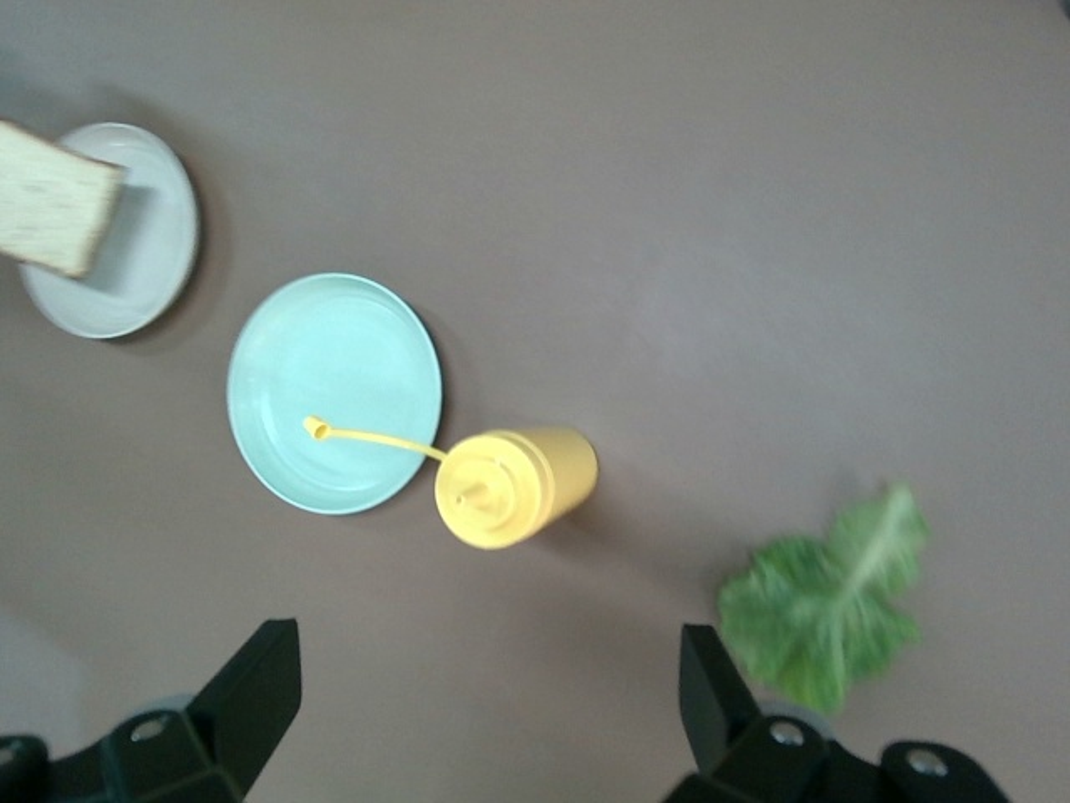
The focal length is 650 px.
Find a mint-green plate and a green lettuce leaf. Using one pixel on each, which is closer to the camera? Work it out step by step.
Mint-green plate: at (336, 350), depth ≈ 55.0 cm
Green lettuce leaf: at (811, 626), depth ≈ 44.2 cm
Compare the depths: 44.2 < 55.0
Closer to the camera: green lettuce leaf
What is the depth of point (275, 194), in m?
0.577
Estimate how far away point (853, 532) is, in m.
0.447
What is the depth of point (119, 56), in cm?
62.4
